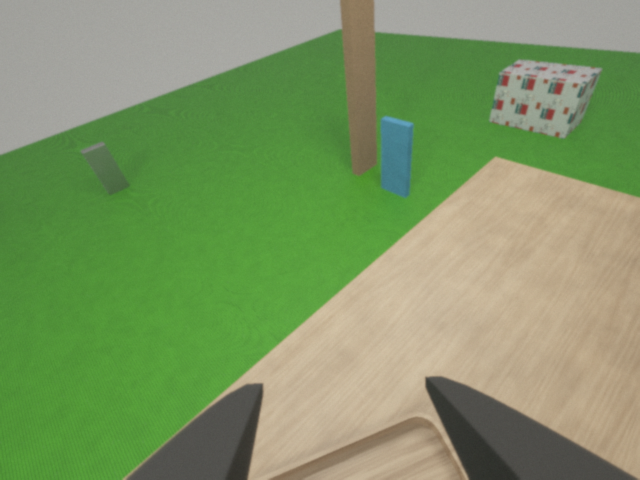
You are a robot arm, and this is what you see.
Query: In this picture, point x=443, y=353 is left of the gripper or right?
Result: Right.
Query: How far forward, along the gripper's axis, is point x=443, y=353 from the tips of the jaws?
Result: Approximately 0.290 m.
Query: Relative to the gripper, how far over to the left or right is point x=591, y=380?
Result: Right: 0.305 m.
